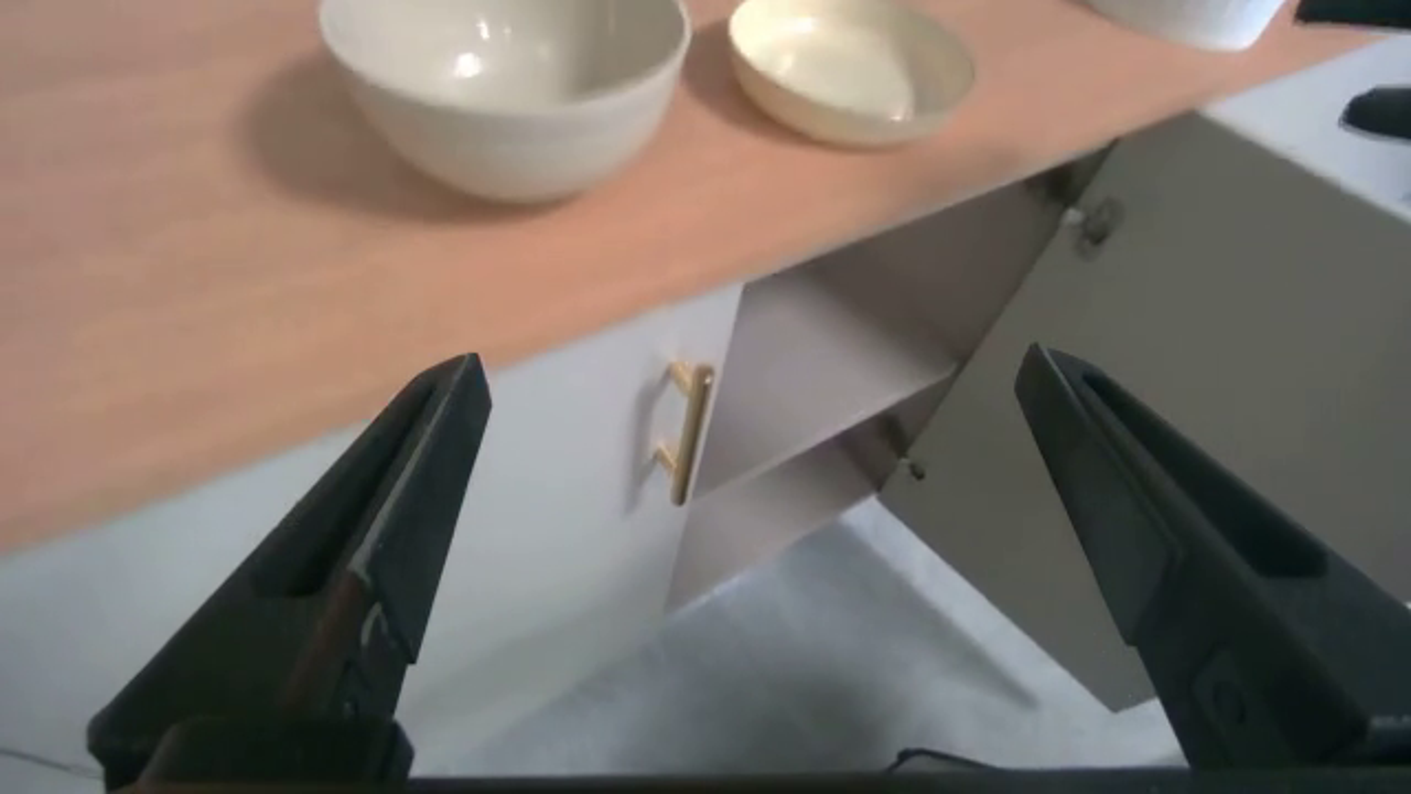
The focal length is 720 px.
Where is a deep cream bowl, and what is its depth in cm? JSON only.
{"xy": [501, 87], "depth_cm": 36.2}
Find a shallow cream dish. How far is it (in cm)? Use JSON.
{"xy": [854, 65], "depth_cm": 44.7}
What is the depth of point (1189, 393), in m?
0.645
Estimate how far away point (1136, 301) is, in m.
0.636
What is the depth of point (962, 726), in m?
0.998
